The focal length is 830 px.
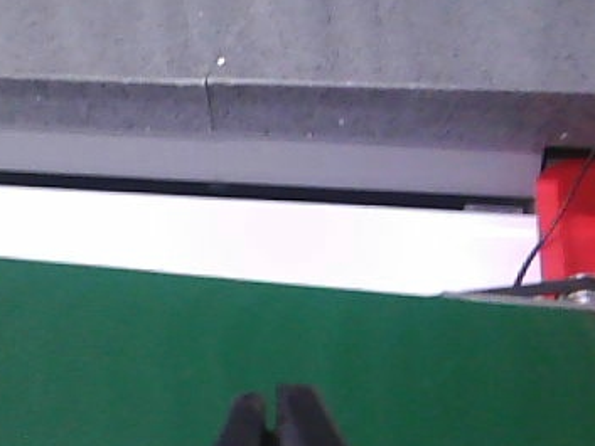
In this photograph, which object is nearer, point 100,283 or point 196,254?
point 100,283

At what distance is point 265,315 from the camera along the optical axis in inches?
15.53

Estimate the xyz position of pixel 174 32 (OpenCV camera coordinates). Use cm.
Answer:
(-9.0, -13.9, 60.4)

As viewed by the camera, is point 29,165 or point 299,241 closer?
point 299,241

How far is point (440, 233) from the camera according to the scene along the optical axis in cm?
55.3

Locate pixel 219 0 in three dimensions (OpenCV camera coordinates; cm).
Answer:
(-6.1, -17.4, 64.9)

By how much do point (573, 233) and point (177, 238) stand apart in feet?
0.853

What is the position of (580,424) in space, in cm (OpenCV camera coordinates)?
(11.2, 8.0, 33.4)

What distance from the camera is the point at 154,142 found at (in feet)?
1.934

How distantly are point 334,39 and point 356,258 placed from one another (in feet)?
0.508

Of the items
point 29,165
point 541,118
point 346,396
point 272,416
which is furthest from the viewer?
point 29,165

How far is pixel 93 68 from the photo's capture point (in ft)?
1.840

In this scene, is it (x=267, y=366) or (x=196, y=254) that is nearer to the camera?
(x=267, y=366)

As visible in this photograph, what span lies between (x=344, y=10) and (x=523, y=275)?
0.251 metres

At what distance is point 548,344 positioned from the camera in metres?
0.370

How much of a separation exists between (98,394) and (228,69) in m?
0.262

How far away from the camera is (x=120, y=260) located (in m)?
0.552

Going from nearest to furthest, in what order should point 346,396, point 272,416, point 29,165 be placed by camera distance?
point 272,416 < point 346,396 < point 29,165

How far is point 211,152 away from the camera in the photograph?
587 mm

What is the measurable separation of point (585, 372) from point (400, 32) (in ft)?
0.990

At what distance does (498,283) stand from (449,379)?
16.6 cm

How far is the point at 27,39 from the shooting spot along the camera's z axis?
1.992 feet

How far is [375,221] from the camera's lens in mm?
569
